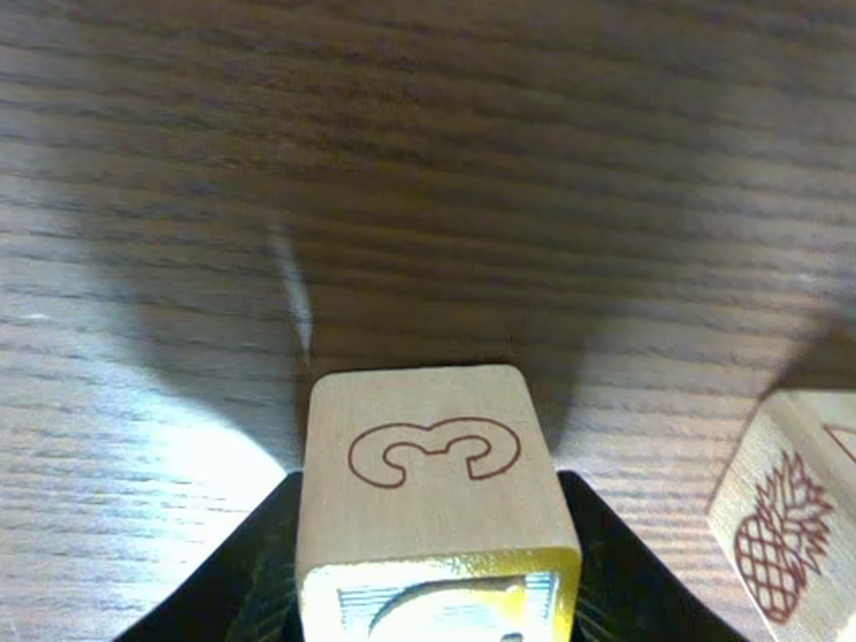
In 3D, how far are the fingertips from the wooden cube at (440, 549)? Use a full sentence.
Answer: The distance separating the wooden cube at (440, 549) from the fingertips is 30 mm.
